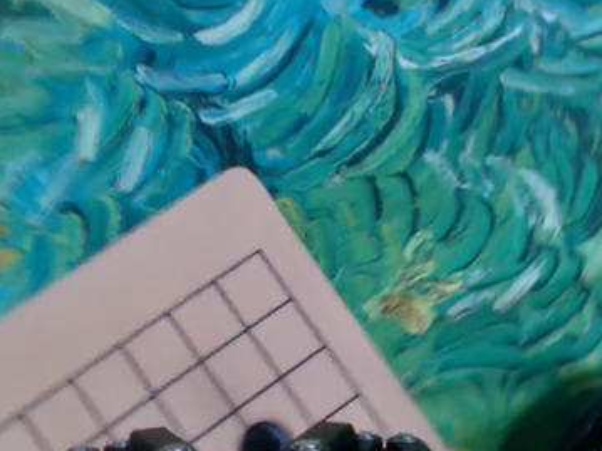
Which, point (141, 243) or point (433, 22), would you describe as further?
point (433, 22)

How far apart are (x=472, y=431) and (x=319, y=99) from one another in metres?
0.151

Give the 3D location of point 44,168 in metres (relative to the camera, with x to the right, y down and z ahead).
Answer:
(-0.102, -0.023, 0.295)

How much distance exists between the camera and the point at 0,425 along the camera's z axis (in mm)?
280

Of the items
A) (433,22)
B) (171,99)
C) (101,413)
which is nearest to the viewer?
(101,413)

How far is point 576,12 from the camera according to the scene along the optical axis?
1.154 ft

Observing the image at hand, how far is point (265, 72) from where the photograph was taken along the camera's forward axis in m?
0.319

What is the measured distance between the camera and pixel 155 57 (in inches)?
12.23

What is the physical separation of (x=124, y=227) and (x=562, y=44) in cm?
20.8

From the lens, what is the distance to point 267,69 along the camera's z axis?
1.049 feet

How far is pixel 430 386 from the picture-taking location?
0.313 metres

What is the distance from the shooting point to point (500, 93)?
1.111 ft

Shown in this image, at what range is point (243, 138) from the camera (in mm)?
313

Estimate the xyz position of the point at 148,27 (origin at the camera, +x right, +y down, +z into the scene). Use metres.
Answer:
(-0.063, -0.082, 0.312)

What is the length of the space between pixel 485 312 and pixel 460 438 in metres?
0.053

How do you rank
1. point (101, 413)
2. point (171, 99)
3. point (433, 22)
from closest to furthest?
point (101, 413), point (171, 99), point (433, 22)

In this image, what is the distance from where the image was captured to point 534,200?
1.097ft

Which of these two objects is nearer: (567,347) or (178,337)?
(178,337)

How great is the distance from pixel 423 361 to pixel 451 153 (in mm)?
89

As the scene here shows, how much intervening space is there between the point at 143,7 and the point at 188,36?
2.2 cm

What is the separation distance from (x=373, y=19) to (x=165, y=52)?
9.1 centimetres

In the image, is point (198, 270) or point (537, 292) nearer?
point (198, 270)

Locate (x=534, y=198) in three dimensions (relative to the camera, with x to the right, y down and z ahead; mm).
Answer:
(100, -11, 334)
